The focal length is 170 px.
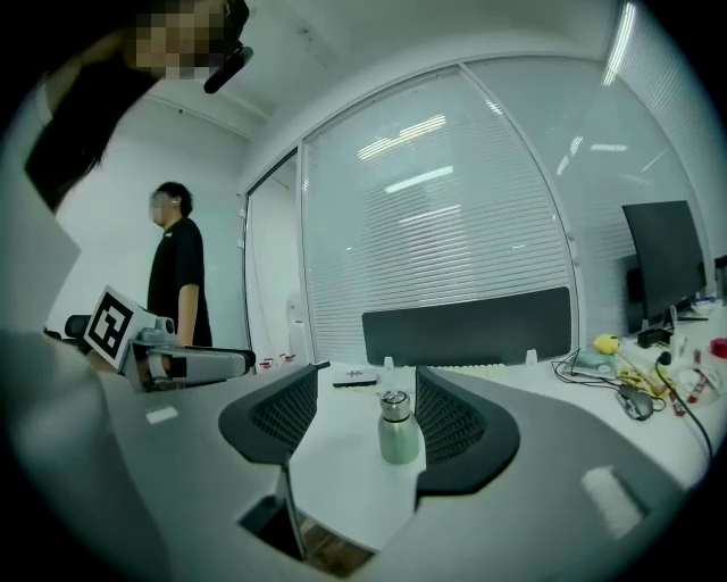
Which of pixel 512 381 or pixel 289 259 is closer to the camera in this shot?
pixel 512 381

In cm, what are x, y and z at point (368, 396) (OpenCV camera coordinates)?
(1.3, 34.7, 47.8)

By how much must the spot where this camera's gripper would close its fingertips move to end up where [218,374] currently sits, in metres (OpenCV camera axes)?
(-0.126, 0.029, 0.011)

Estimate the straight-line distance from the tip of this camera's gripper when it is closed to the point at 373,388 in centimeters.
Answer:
51.4

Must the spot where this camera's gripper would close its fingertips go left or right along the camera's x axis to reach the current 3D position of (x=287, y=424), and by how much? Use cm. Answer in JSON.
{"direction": "left", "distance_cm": 2.9}

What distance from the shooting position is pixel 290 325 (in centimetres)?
192.1

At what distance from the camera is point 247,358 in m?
0.144

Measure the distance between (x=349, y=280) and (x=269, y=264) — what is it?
1.384 m

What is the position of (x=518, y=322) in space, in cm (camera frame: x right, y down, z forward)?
(49.6, 12.1, 43.6)

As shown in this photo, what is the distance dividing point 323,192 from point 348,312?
700mm

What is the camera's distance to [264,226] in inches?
66.07

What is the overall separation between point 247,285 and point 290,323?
27.33 inches

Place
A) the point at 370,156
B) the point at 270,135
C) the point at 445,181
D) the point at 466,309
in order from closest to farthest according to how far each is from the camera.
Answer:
the point at 466,309
the point at 445,181
the point at 370,156
the point at 270,135

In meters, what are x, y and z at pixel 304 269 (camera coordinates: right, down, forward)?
(-0.342, -0.085, 0.953)

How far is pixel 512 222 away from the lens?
472 mm

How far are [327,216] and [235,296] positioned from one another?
1182 mm

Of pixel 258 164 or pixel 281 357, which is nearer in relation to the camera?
pixel 258 164

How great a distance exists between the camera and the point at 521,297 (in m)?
0.433

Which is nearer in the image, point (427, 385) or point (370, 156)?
point (427, 385)

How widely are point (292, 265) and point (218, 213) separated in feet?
3.200

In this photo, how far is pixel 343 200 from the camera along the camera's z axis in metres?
0.844

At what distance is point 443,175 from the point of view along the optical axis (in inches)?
23.46

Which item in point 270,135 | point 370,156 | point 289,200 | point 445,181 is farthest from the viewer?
point 289,200

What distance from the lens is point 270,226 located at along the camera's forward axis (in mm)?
1747

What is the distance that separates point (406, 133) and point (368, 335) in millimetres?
990

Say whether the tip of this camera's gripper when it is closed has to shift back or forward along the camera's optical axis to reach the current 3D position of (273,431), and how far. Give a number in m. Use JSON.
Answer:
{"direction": "back", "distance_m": 0.052}

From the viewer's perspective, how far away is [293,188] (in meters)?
1.845
